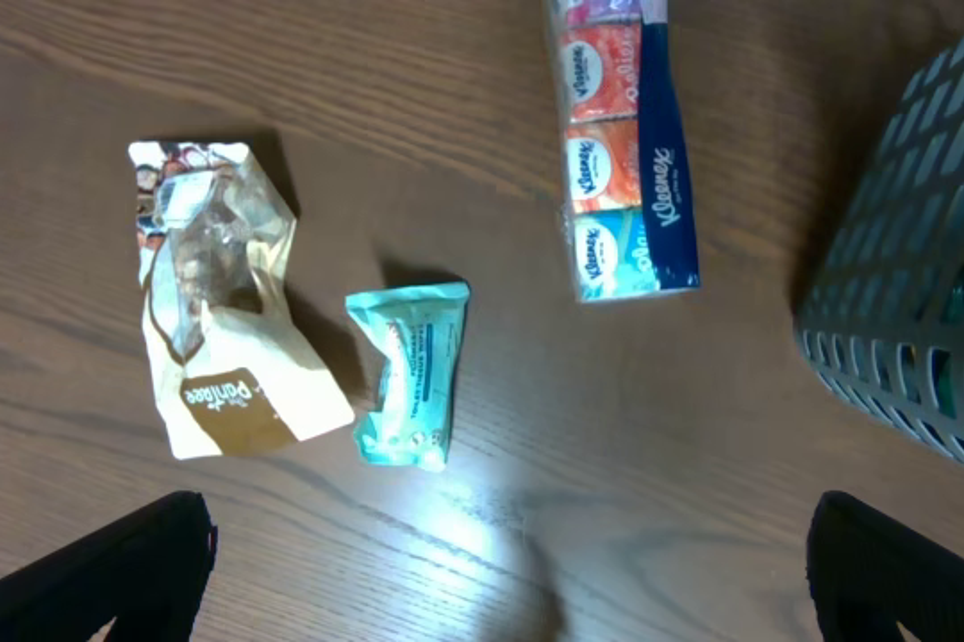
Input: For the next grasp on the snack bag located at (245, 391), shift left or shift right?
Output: Left.
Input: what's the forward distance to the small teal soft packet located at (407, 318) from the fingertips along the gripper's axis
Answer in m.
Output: Roughly 0.258 m.
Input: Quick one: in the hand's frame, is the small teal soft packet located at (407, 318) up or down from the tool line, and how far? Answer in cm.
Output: 8.7 cm down.
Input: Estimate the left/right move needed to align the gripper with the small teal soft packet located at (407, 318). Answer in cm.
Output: 4.9 cm left.
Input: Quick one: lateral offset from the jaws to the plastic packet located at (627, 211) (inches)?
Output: 3.3 in right.
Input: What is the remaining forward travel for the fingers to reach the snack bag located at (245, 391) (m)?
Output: Roughly 0.247 m.
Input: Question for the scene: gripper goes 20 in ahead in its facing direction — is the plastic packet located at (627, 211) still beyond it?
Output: No.
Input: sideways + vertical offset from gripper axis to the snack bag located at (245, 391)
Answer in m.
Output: 0.156 m left, 0.135 m down.
